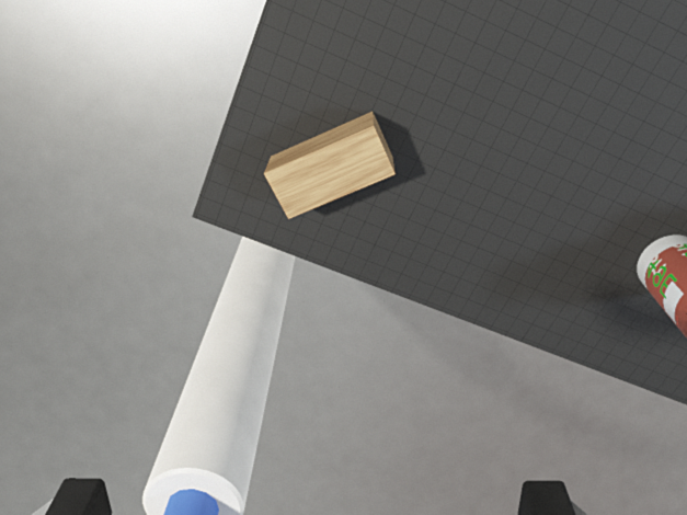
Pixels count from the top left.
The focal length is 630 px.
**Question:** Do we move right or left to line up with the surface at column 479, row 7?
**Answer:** right

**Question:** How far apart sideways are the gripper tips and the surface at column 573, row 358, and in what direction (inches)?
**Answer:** right 7.2

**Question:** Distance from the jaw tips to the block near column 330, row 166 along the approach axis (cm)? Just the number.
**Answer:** 28.2

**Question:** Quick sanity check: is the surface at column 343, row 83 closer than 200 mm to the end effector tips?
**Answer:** No.

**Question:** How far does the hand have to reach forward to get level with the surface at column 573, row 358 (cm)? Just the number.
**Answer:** 31.7

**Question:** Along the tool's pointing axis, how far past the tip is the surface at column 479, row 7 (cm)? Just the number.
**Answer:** 31.8

